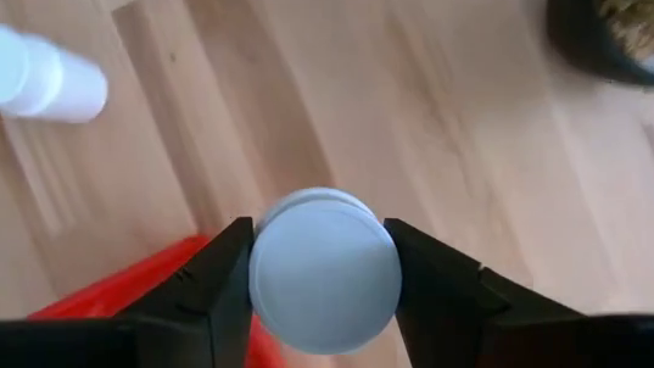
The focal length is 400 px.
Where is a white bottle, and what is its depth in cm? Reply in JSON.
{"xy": [18, 77], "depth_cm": 17.0}
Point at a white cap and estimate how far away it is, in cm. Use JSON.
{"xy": [324, 257], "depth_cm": 8.9}
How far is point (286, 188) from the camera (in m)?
0.237
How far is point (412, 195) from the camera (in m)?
0.235
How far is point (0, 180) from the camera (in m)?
0.243
